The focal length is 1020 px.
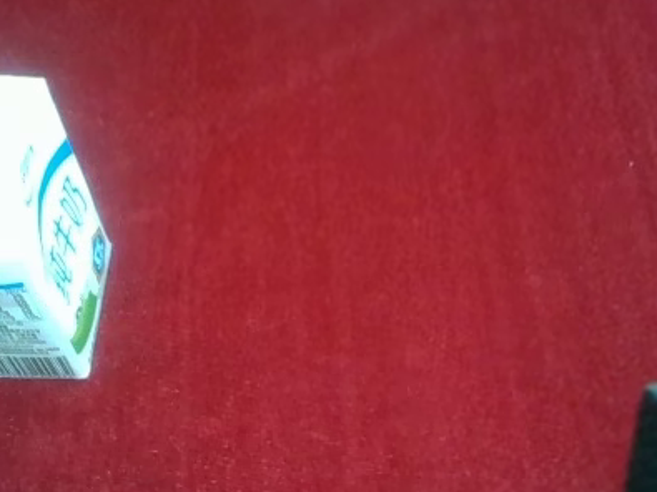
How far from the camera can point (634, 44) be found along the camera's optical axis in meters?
0.483

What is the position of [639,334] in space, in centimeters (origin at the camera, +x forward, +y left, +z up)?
(40.0, -11.9, -3.4)

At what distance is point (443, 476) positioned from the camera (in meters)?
0.370

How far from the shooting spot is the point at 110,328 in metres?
0.404

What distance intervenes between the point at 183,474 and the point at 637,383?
172mm

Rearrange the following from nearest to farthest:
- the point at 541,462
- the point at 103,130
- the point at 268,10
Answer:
the point at 541,462 < the point at 103,130 < the point at 268,10

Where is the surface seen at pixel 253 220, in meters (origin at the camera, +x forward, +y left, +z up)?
(0.431, 0.032, 0.011)

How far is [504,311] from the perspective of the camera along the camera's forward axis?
0.406 meters

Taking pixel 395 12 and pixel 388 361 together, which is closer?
pixel 388 361

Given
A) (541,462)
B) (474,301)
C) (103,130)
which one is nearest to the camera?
(541,462)

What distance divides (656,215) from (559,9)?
12.2cm

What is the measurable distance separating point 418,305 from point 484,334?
28 millimetres

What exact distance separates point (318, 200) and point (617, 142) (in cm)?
13.2

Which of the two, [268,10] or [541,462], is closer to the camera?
[541,462]

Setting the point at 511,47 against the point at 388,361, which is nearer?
the point at 388,361

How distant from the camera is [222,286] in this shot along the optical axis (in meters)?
0.414

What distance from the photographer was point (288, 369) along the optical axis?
0.393 metres

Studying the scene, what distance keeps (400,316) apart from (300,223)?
60mm

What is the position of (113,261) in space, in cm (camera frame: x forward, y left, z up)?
(42.1, 8.9, -0.7)

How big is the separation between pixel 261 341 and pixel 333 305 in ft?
0.107

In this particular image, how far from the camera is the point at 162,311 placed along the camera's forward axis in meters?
0.408

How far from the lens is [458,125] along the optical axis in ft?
1.500

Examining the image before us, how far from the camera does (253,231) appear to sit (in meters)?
0.428
